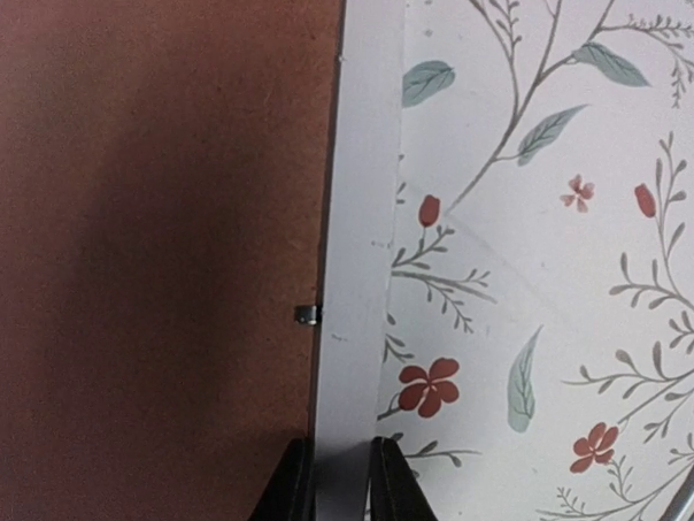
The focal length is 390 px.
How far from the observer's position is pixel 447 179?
100 mm

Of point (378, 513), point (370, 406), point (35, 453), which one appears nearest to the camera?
point (378, 513)

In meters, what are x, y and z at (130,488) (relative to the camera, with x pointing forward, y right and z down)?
(0.109, -0.077, 0.081)

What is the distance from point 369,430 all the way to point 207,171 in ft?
0.26

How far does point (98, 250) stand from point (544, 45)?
0.15 meters

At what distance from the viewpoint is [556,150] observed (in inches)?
3.84

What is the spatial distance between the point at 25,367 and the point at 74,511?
6.5 cm

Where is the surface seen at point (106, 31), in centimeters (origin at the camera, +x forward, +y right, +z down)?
(9.9, -8.0, -7.7)

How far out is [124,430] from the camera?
10.7 cm

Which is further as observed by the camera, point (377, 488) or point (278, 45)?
point (278, 45)

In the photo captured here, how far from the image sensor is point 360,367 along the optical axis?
89mm

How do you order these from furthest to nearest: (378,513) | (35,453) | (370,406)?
(35,453) > (370,406) > (378,513)

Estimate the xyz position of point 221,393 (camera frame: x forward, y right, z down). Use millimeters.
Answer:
(102, -35, 38)

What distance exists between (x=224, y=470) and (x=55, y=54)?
0.15 m

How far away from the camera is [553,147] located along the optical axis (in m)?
0.10

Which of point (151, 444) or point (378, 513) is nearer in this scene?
point (378, 513)

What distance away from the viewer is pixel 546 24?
95 mm

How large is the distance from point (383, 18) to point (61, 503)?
0.21 metres

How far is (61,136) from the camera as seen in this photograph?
3.98 inches

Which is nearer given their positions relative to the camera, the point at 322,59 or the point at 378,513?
the point at 378,513

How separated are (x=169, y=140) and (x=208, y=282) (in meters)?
0.04

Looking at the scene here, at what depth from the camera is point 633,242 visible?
96 millimetres

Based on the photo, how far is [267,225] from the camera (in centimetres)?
10.0
